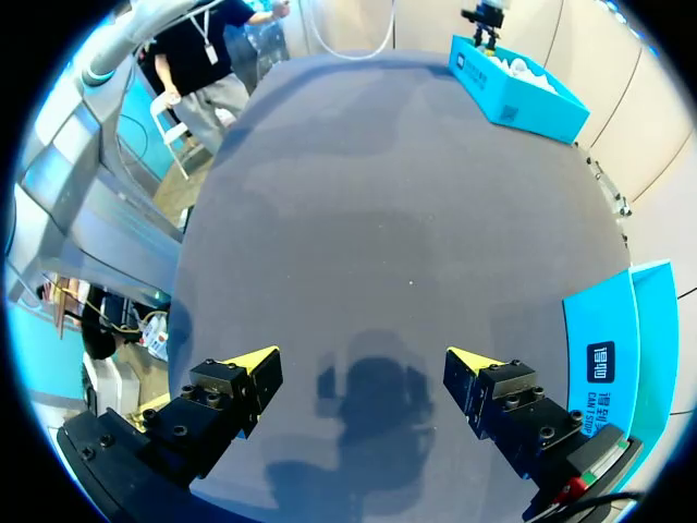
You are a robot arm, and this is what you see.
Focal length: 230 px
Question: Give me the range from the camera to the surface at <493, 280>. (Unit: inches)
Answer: 10.9 in

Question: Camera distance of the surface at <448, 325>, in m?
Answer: 0.262 m

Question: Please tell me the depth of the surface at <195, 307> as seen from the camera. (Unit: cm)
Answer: 28.8 cm

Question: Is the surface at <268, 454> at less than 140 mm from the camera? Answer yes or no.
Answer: No

